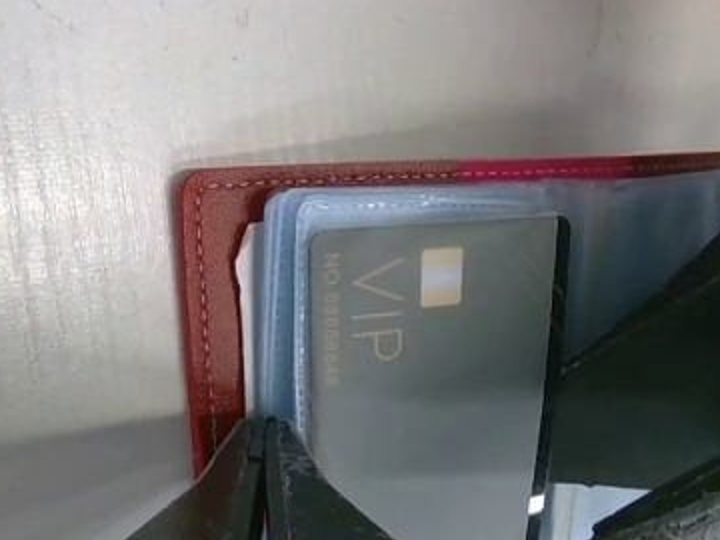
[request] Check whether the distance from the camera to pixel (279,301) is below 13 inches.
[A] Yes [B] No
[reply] A
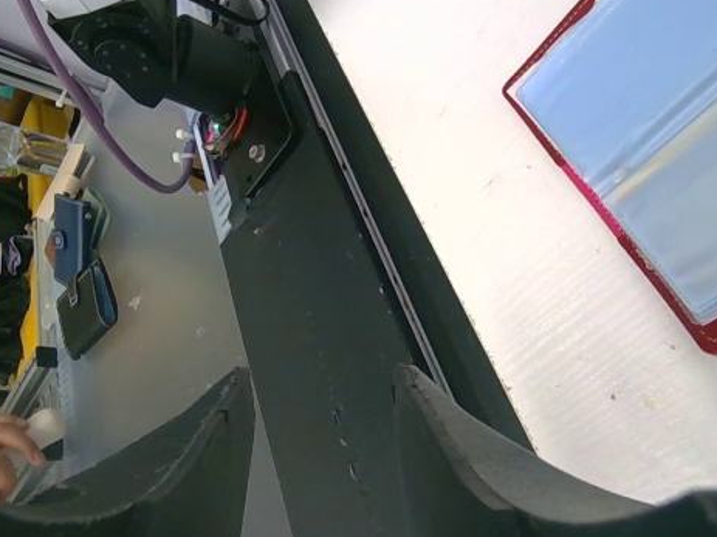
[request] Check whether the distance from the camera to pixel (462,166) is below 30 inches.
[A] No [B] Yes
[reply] B
